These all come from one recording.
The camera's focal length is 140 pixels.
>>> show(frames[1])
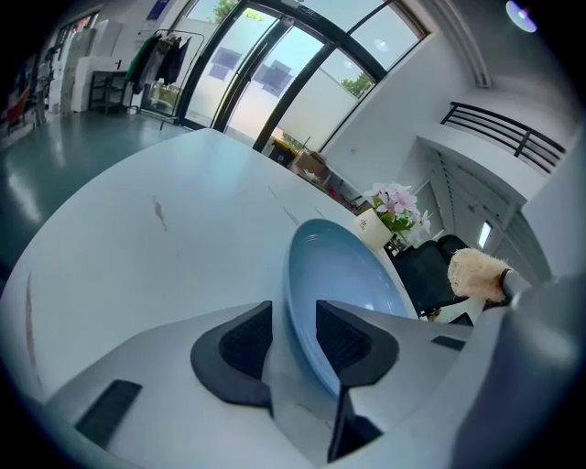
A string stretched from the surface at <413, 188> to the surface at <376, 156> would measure 5 feet.
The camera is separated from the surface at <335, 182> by 7 feet.
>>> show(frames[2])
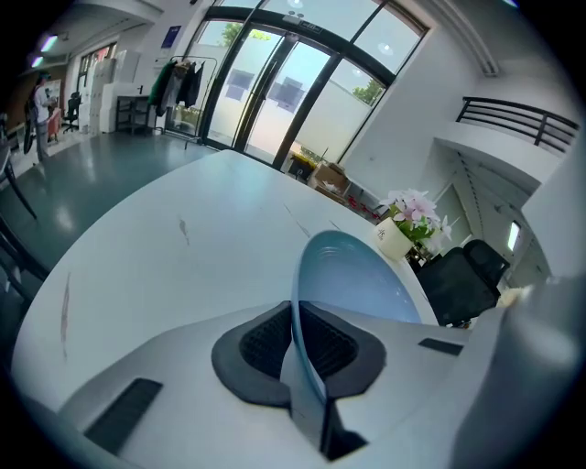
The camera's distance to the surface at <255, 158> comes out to 8 feet.
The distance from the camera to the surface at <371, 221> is 7 feet.
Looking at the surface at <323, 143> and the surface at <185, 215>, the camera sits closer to the surface at <185, 215>.
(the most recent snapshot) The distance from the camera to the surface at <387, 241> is 1 foot.
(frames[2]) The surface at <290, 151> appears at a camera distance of 7 feet.
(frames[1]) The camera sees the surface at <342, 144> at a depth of 6 feet.
